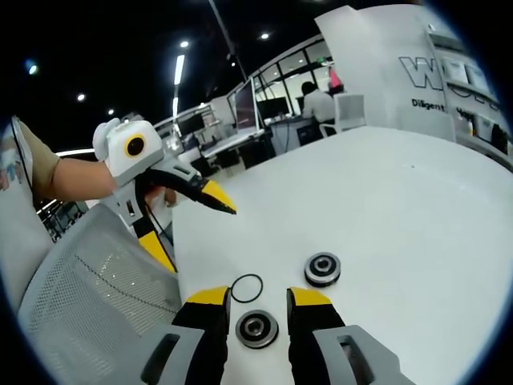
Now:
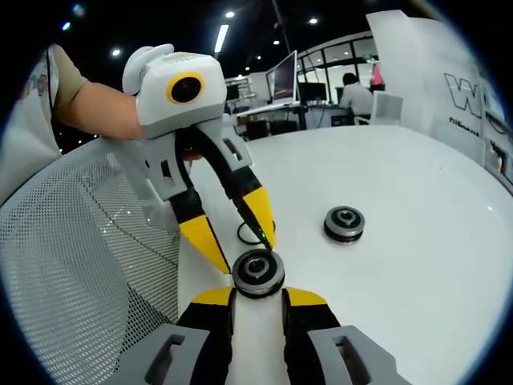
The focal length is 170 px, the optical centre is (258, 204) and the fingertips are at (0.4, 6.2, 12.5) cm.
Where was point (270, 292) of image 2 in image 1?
[268, 344]
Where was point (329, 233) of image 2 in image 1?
[310, 282]
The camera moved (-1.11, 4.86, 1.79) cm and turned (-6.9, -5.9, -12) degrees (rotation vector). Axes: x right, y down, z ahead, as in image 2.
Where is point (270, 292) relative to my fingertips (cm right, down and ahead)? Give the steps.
Match in image 1: (268, 344)
Lens distortion: too large to triangulate
Depth: about 11.6 cm
Right of the camera: about 0.9 cm
Down from the camera: about 6.6 cm
From the fingertips = (right, down, depth) - fingertips = (0.9, 6.6, 11.6) - (0.4, 6.2, 12.5) = (0.5, 0.4, -0.9) cm
Between the fingers? yes
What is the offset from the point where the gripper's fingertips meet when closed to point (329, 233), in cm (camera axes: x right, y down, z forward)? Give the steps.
Match in image 1: (310, 282)
Lens distortion: too large to triangulate
Depth: about 15.5 cm
Right of the camera: about 7.0 cm
Down from the camera: about 2.9 cm
From the fingertips = (right, down, depth) - fingertips = (7.0, 2.9, 15.5) - (0.4, 6.2, 12.5) = (6.6, -3.3, 3.0) cm
Between the fingers? no
